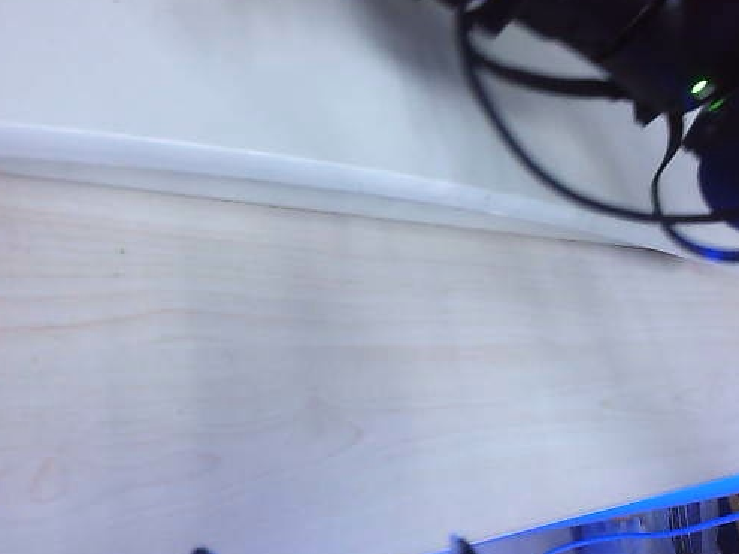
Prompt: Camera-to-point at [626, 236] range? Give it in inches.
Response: ~15.6 inches

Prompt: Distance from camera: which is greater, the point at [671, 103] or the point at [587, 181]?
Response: The point at [587, 181]

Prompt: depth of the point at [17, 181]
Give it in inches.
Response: ~10.5 inches

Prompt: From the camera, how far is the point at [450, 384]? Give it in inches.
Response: ~13.5 inches

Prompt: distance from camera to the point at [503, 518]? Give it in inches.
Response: ~12.8 inches

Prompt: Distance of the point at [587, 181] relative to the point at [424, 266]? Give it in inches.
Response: ~4.2 inches

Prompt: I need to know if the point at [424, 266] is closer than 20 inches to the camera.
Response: Yes

